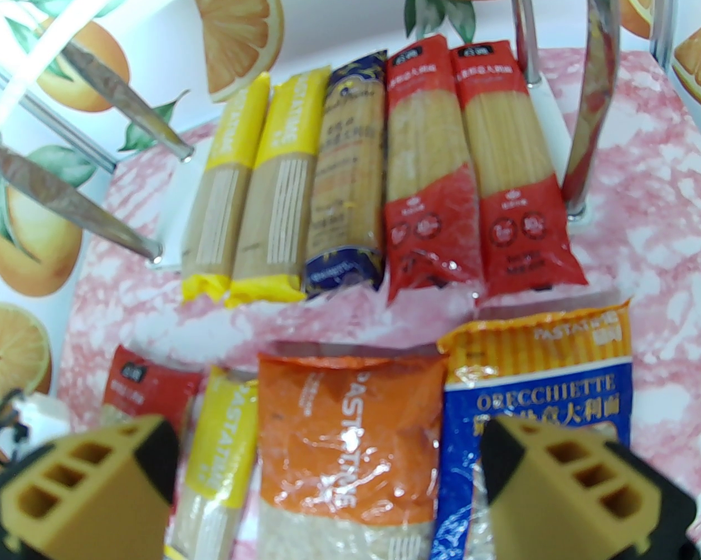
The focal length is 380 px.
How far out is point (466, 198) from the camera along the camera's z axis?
10.02 inches

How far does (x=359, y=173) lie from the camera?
0.982 feet

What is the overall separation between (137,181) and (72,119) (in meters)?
0.267

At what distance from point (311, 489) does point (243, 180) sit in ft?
1.007

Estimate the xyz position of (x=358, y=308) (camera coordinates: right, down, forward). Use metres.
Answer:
(0.008, 0.028, 0.374)

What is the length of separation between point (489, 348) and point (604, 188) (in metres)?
0.219

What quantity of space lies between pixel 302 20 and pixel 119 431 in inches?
21.60

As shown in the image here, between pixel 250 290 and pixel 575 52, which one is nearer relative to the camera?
pixel 250 290

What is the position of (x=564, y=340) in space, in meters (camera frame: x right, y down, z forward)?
(0.170, 0.049, 0.253)

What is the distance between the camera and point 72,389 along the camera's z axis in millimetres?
515

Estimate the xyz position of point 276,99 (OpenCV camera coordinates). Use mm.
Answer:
(-87, -217, 404)

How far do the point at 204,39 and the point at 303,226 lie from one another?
0.409 m

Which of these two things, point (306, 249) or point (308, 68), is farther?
point (308, 68)

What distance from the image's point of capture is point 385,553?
0.244 meters

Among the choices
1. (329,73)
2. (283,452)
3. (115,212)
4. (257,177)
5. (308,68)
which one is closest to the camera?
(283,452)

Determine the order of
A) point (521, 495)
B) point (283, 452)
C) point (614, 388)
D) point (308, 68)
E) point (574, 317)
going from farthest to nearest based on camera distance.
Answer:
1. point (308, 68)
2. point (283, 452)
3. point (574, 317)
4. point (614, 388)
5. point (521, 495)

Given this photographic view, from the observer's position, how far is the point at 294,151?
350mm

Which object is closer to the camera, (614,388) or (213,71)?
(614,388)

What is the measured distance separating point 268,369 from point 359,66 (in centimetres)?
33.3

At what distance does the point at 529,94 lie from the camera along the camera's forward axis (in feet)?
0.920

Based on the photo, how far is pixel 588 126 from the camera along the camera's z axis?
0.171 m

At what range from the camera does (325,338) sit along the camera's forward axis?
375 mm

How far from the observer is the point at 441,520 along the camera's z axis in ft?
0.820
